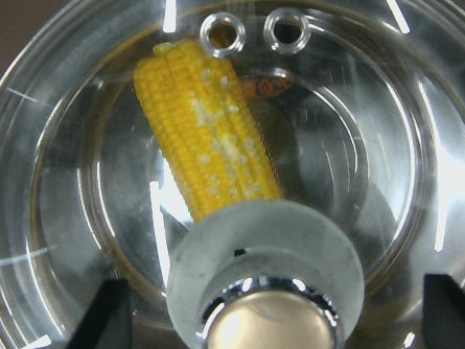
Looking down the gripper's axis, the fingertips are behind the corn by 80 millimetres.
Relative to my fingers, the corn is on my left.
